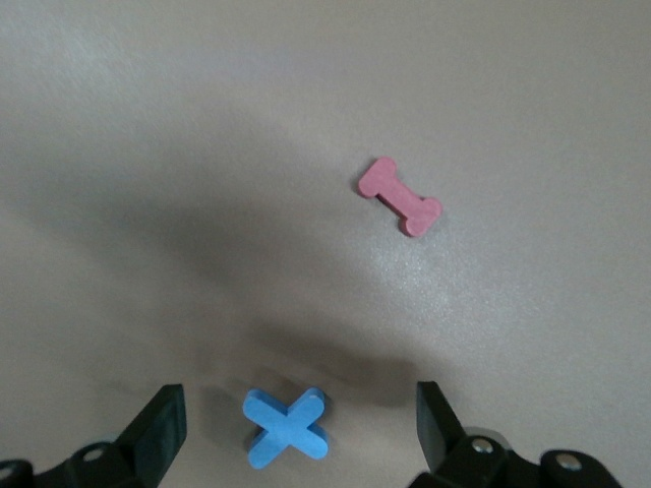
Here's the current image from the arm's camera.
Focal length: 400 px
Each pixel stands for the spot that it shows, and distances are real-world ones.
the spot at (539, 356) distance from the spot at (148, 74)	7.6 in.
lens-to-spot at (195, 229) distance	6.1 in.
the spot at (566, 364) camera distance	6.3 in.
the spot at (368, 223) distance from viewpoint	6.2 in.
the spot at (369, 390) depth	6.3 in.
